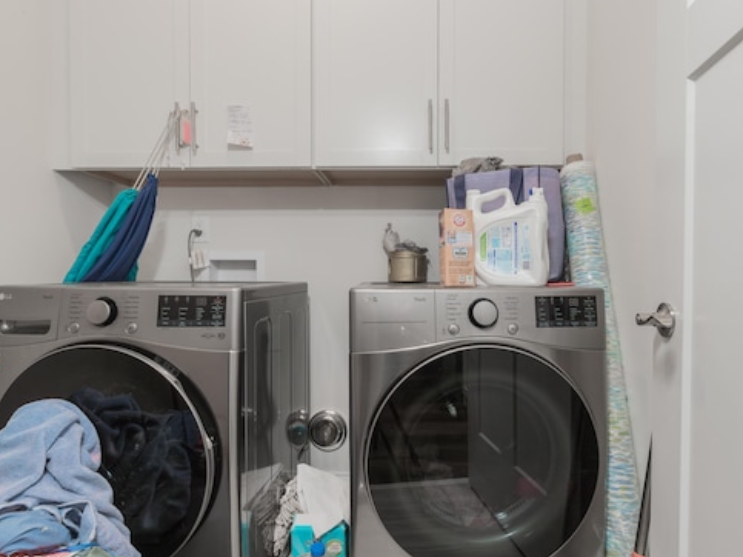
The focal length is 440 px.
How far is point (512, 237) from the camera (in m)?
1.310
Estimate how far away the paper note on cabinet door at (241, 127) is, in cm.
151.9
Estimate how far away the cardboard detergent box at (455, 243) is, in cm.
127.1
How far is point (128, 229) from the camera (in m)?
1.477
